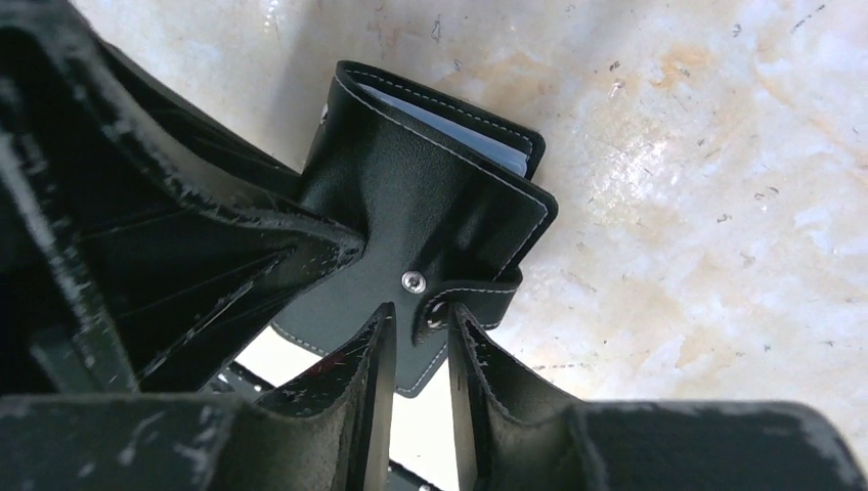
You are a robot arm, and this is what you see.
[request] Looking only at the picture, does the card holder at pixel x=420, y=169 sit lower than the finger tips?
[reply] no
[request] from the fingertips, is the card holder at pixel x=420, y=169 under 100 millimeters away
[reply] yes
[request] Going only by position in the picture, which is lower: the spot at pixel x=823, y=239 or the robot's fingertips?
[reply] the robot's fingertips
